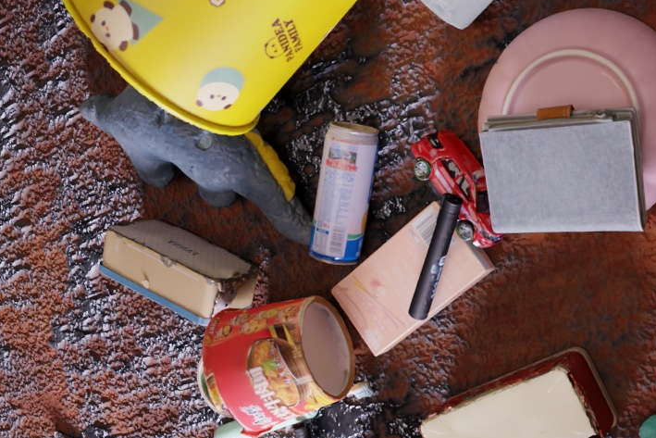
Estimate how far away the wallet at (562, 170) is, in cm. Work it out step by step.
Edges: (484, 167), (641, 168)
True size parallel to the image plane ~ 13.0 cm
Size in the image = sqrt((641 - 484)**2 + (168 - 167)**2) = 157 px
Focal length ~ 850 px
Distance from the camera = focal length * true size / size in the image = 850 * 13.0 / 157 = 70.4 cm
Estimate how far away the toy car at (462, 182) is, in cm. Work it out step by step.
Edges: (422, 137), (499, 241)
True size parallel to the image plane ~ 11.9 cm
Size in the image = sqrt((499 - 422)**2 + (241 - 137)**2) = 129 px
Distance from the camera = focal length * true size / size in the image = 850 * 11.9 / 129 = 78.4 cm
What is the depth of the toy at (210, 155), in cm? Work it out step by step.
Edges: (81, 114), (299, 199)
True size parallel to the image plane ~ 25.1 cm
Size in the image = sqrt((299 - 81)**2 + (199 - 114)**2) = 234 px
Distance from the camera = focal length * true size / size in the image = 850 * 25.1 / 234 = 91.2 cm
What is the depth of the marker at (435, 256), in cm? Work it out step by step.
Edges: (455, 194), (416, 319)
True size parallel to the image plane ~ 12.0 cm
Size in the image = sqrt((455 - 416)**2 + (319 - 194)**2) = 131 px
Distance from the camera = focal length * true size / size in the image = 850 * 12.0 / 131 = 77.9 cm
